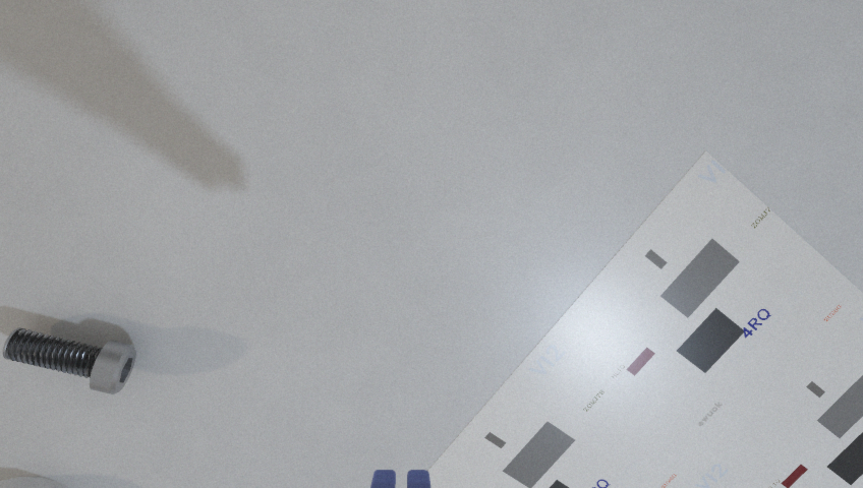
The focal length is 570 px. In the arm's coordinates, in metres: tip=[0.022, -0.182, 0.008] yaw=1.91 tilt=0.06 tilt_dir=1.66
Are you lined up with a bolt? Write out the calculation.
Bolt: at (74, 358)
Where the gripper would land: (393, 315)
Offset right in the image ≈ -0.114 m
Offset up in the image ≈ -0.010 m
Image right, in the arm's axes = (cos(yaw), sin(yaw)) = (cos(1.91), sin(1.91)) = (-0.333, 0.943)
Image up, in the arm's axes = (-sin(yaw), cos(yaw)) = (-0.943, -0.333)
Move = offset right × image right + offset up × image up = -0.114 × (-0.333, 0.943) + (-0.010) × (-0.943, -0.333) = (0.047, -0.104) m
Goal = tip + move = (0.022, -0.182) + (0.047, -0.104) = (0.069, -0.286) m
Distance to move = √(0.047² + (-0.104)²) = 0.114 m
Lined up (within 0.02 m)? 0.114 ≥ 0.02, so no
